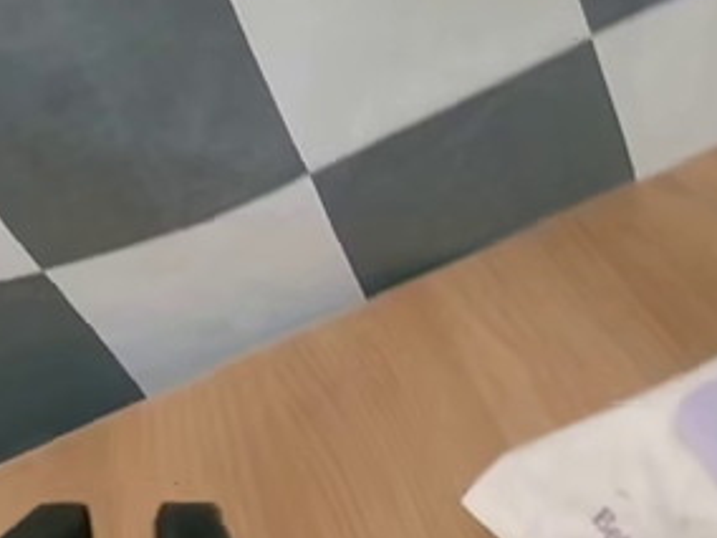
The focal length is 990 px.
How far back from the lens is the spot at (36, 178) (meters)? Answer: Approximately 0.484 meters.
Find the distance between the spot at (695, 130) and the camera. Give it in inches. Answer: About 21.8 inches.
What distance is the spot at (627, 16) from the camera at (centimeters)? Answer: Roughly 52.1 centimeters from the viewpoint.
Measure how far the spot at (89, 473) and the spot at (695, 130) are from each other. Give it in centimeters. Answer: The distance is about 37.4 centimeters.
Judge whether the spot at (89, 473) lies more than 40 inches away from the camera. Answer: no
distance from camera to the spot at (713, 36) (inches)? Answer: Roughly 21.1 inches from the viewpoint.
